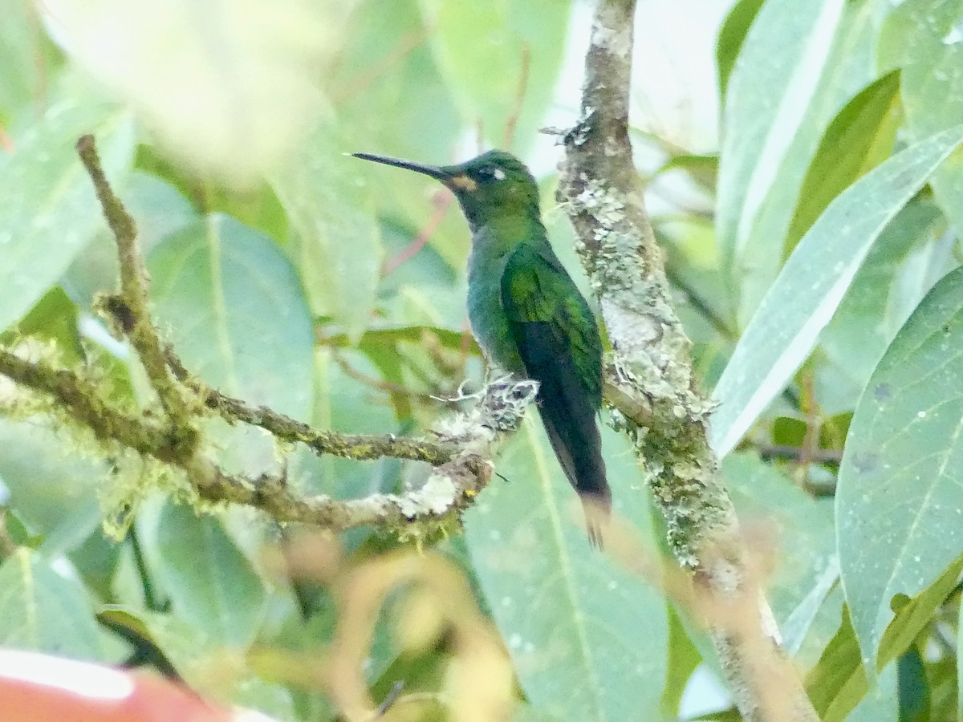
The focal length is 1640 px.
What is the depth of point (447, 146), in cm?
45.6
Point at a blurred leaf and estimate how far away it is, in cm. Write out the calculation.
Location: (333, 233)
Edge pixels: (314, 135), (355, 341)
Size in the image = sqrt((355 - 314)^2 + (341 - 135)^2) = 210 px
Physical size: about 5.3 cm
Depth = focal length * physical size / size in the image = 1640 * 5.3 / 210 = 41.4 cm
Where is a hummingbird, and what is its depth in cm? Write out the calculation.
Location: (530, 312)
Edge pixels: (472, 159), (599, 545)
Size in the image = sqrt((599 - 472)^2 + (545 - 159)^2) = 406 px
Physical size: about 9.9 cm
Depth = focal length * physical size / size in the image = 1640 * 9.9 / 406 = 40.0 cm
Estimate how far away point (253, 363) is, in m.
0.400
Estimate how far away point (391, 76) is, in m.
0.446
